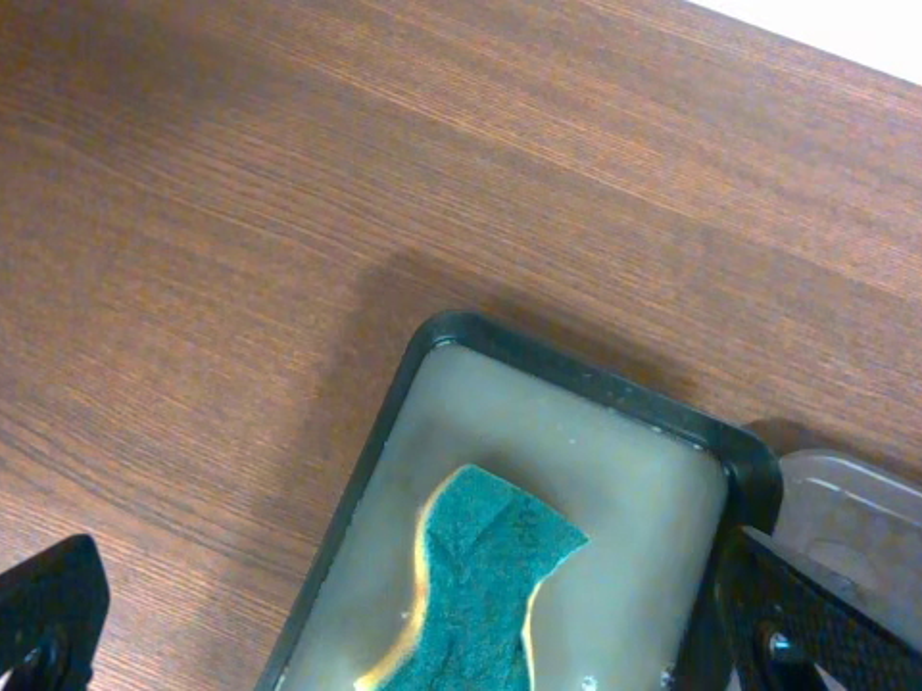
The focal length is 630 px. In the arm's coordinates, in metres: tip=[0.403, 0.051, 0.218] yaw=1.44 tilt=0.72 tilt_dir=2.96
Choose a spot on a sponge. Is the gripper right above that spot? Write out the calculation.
Sponge: at (485, 574)
Spot straight below the gripper: (392, 529)
Offset right in the image ≈ 0.042 m
Offset up in the image ≈ -0.019 m
Image right, in the arm's axes = (cos(yaw), sin(yaw)) = (cos(1.44), sin(1.44)) = (0.130, 0.991)
Image up, in the arm's axes = (-sin(yaw), cos(yaw)) = (-0.991, 0.130)
Move = offset right × image right + offset up × image up = 0.042 × (0.130, 0.991) + (-0.019) × (-0.991, 0.130) = (0.024, 0.039) m
New position = tip + move = (0.403, 0.051) + (0.024, 0.039) = (0.427, 0.090) m
Length of the move = √(0.024² + 0.039²) = 0.046 m
Lined up (within 0.02 m)? 0.046 ≥ 0.02, so no
